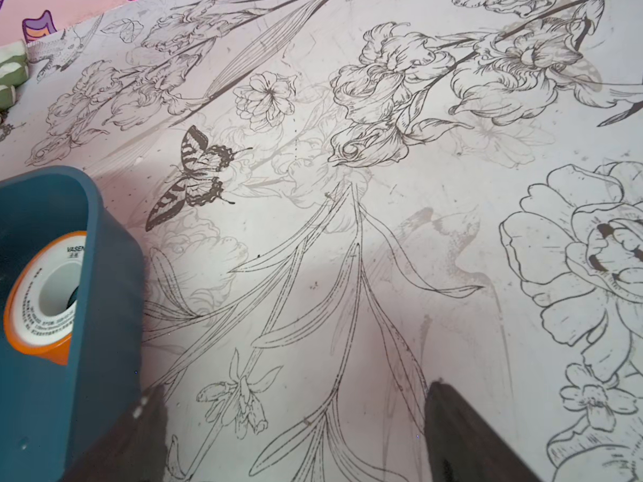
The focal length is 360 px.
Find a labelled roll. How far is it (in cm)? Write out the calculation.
Location: (43, 296)
Endpoints: (33, 355), (51, 241)
Span in pixels = sqrt((51 - 33)^2 + (355 - 241)^2) = 115 px
Real span ≈ 6.4 cm
Distance from the camera = focal length * real span / span in pixels = 360 * 6.4 / 115 = 20.0 cm
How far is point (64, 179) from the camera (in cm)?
20.8
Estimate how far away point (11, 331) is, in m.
0.203
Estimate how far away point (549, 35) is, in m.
0.257
